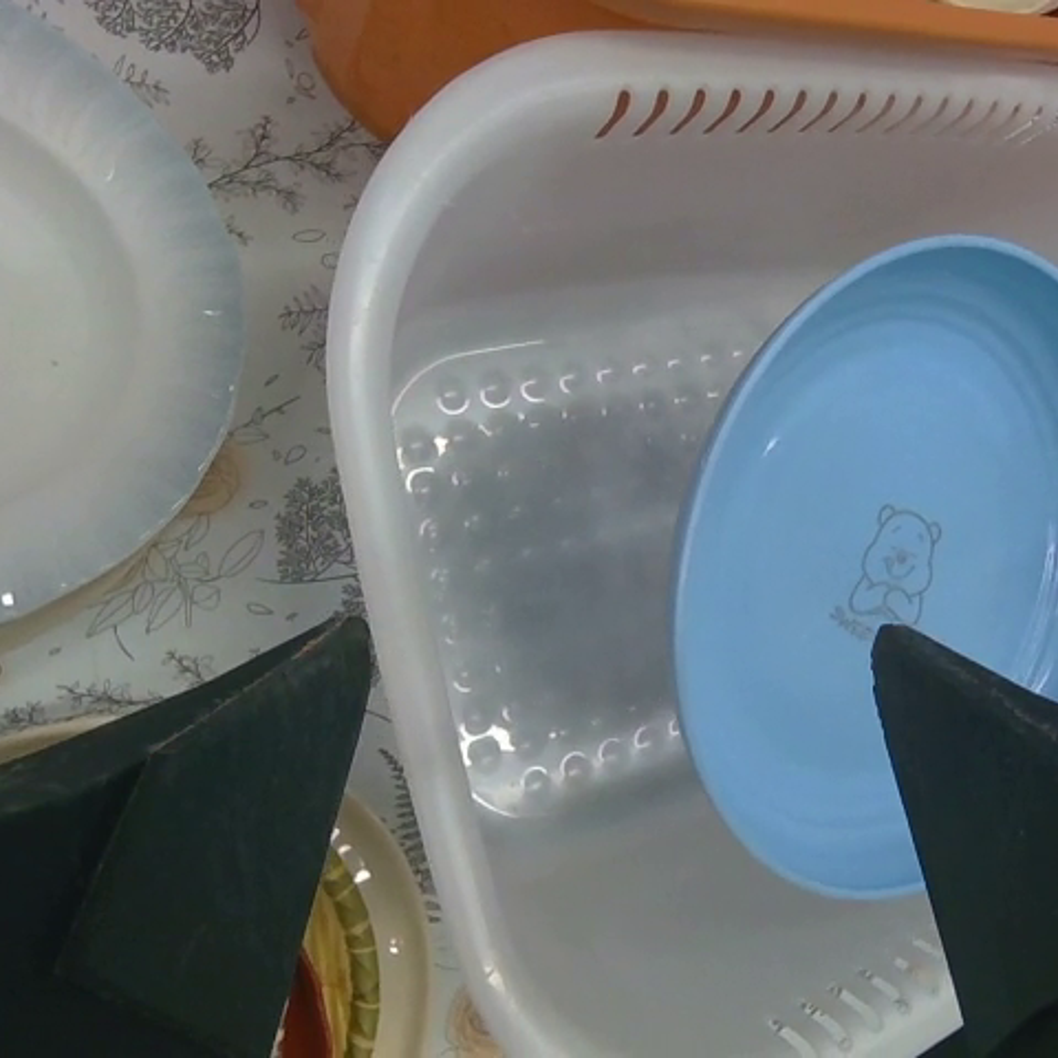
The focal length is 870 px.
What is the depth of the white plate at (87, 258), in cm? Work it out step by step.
Real size ≈ 15.2 cm
Edge pixels: (91, 60), (91, 578)
Size in pixels = 578 - 60 = 518 px
Depth = focal length × real size / size in pixels = 870 × 15.2 / 518 = 25.5 cm
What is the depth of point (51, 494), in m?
0.258
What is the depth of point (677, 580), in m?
0.211
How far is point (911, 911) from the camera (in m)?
0.293
